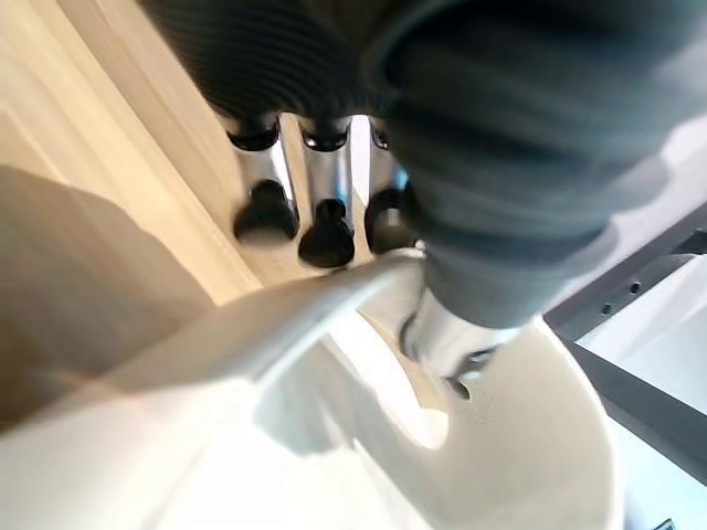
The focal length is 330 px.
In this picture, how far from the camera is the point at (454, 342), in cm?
Roughly 7.1 centimetres from the viewpoint.
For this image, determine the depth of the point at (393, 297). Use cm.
7.6 centimetres, roughly.
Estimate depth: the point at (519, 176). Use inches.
I'd say 1.6 inches.
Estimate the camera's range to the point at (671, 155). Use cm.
Approximately 25.0 centimetres.
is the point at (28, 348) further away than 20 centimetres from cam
no
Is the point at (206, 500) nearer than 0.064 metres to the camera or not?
no
